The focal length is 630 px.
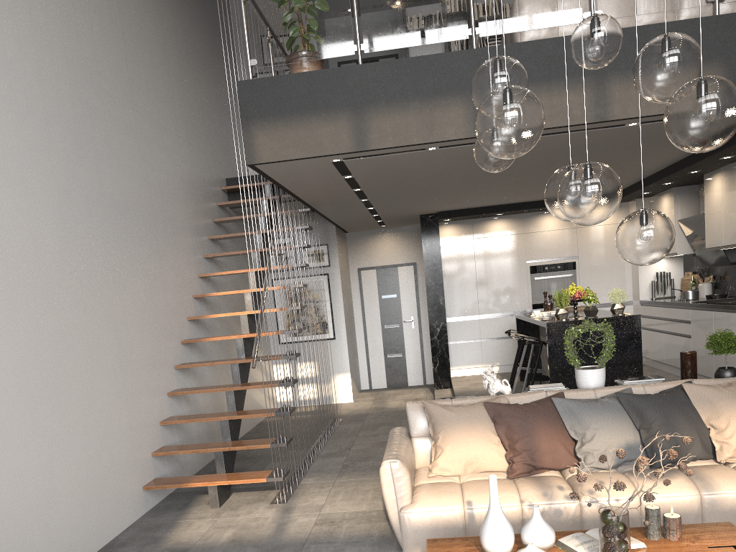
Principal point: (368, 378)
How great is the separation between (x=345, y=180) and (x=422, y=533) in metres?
3.48

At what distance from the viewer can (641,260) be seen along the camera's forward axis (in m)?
2.67

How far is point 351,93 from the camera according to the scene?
458cm

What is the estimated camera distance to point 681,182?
7.45m

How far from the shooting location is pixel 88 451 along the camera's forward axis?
4.42 metres

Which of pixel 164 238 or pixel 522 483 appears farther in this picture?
pixel 164 238

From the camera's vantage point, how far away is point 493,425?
4.12m

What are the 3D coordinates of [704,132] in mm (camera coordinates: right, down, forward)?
(1088, -794, 2032)

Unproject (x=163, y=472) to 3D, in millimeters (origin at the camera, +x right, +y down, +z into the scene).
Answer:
(-1811, 834, 5572)

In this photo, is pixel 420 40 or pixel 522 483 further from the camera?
pixel 420 40

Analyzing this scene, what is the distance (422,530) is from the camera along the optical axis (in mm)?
3637

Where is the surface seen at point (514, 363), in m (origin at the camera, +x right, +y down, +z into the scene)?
(1.92, -0.20, 8.21)

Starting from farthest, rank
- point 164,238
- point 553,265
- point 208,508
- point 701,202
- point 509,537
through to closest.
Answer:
point 553,265, point 701,202, point 164,238, point 208,508, point 509,537

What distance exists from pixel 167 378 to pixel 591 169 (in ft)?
14.7

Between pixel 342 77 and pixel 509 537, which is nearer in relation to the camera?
pixel 509 537

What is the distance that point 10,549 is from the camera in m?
3.55

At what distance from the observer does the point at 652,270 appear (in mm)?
8771

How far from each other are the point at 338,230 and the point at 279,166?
4.78 m

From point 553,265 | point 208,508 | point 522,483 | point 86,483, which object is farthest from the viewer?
point 553,265

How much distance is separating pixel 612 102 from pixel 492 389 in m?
2.19

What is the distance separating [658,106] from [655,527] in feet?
10.1

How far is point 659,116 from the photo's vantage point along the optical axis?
448 centimetres

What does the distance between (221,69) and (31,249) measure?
5425 millimetres
